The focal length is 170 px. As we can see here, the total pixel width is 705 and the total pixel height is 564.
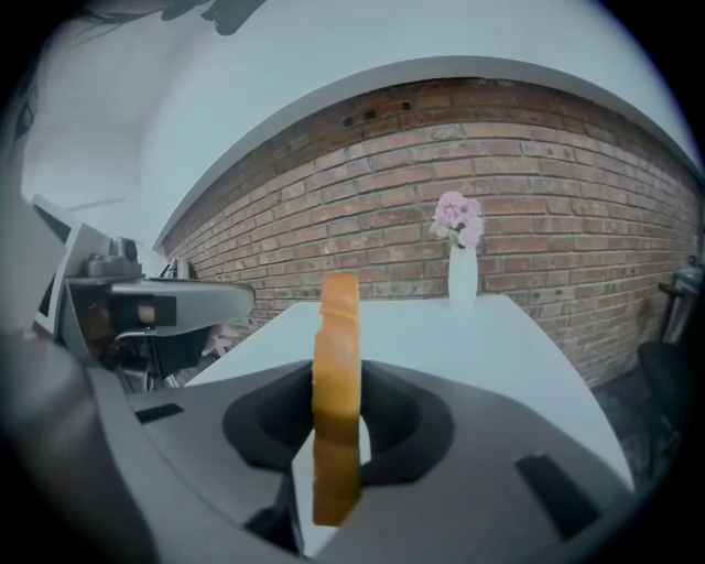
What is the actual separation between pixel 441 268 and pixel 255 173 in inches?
31.80

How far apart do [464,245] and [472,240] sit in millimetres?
19

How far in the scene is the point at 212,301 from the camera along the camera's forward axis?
94 mm

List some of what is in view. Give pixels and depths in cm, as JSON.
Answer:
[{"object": "vase", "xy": [462, 264], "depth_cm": 36.3}]

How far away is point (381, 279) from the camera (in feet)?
1.812

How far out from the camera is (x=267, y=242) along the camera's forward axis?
67.3 cm

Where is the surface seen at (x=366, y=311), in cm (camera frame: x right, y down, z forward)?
(5.6, 9.7, 53.0)

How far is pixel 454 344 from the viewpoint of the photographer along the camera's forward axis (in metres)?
0.303

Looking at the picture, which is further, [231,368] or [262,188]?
[262,188]

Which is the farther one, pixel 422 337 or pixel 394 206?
pixel 394 206

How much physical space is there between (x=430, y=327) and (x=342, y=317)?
36.3cm

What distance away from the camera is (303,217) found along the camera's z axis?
22.76 inches

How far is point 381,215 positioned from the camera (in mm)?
487

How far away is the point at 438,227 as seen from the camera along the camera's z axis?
350 millimetres

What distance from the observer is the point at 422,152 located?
1.263 feet

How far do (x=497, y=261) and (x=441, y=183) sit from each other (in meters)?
0.287

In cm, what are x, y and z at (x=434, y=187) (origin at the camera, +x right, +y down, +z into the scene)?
(24.4, -26.6, 40.8)

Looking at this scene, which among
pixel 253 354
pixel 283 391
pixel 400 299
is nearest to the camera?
pixel 283 391
